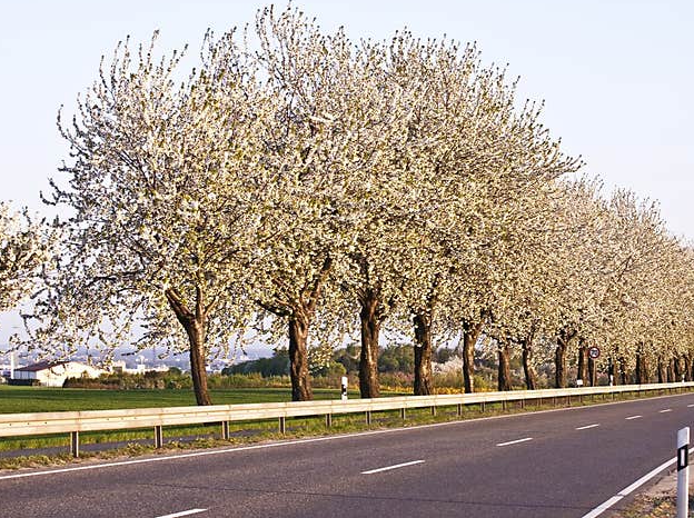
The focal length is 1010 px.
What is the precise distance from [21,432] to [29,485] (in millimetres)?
2641

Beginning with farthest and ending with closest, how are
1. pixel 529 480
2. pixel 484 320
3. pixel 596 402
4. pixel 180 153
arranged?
pixel 596 402
pixel 484 320
pixel 180 153
pixel 529 480

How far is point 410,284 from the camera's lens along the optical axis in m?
32.7

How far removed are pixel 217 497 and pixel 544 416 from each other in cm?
2274

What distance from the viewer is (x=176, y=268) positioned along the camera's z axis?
990 inches

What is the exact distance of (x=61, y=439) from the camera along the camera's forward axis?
2209 centimetres

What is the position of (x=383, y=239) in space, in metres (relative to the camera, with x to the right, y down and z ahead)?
(1.07, -0.58, 30.05)

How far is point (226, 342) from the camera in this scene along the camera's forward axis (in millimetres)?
31857

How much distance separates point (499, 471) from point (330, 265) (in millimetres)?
15719

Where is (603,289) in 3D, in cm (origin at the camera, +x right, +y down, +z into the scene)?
(1313, 157, 5141)

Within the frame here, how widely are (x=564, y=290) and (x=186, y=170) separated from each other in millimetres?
24601

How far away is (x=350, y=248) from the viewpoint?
1147 inches

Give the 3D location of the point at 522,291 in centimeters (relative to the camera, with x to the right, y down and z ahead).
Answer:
(663, 124, 3814)

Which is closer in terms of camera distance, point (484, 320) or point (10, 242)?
point (10, 242)

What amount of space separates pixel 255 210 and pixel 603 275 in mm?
30871

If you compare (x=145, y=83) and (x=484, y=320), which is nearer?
(x=145, y=83)

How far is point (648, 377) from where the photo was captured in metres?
77.4

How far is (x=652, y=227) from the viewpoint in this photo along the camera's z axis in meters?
65.2

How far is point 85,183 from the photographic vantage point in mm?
26549

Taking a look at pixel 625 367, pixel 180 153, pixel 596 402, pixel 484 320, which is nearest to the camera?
pixel 180 153

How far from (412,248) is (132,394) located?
22.8 m

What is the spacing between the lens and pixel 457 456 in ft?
57.2
